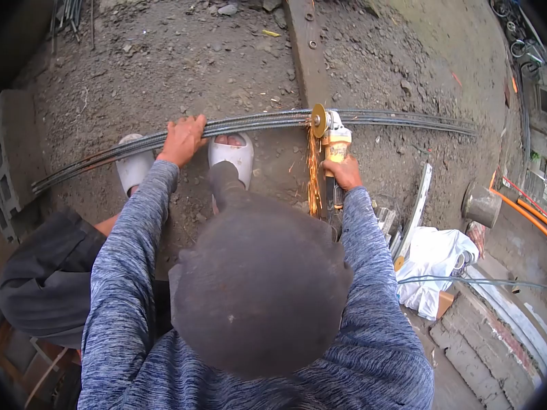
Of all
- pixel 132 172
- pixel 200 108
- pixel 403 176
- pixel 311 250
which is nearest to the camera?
pixel 311 250

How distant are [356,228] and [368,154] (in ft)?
1.26

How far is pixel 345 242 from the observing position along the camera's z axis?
1.577ft

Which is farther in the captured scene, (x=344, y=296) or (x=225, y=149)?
(x=225, y=149)

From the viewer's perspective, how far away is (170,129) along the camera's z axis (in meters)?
0.41

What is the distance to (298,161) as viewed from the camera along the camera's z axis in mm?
612

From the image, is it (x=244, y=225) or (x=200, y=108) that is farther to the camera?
(x=200, y=108)

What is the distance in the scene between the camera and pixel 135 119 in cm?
45.1

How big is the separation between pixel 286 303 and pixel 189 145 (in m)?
0.40

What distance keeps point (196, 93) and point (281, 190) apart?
38.2cm

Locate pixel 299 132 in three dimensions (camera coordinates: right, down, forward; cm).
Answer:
(7.8, -21.4, 59.3)

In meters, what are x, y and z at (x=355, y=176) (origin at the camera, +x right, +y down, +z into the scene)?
(0.200, -0.071, 0.486)

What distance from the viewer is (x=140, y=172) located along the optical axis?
456 mm

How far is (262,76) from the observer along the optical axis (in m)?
0.51

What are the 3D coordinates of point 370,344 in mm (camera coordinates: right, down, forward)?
(143, 203, 233)

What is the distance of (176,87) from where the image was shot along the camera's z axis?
1.505ft

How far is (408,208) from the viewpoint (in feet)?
2.89

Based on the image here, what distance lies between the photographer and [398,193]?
825 mm

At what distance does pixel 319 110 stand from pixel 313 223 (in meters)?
0.42

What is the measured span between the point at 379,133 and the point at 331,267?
0.75 metres

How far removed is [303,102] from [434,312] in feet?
3.40

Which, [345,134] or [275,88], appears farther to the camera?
[275,88]

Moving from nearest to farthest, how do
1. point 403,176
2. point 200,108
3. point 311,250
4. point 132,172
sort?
point 311,250 → point 132,172 → point 200,108 → point 403,176
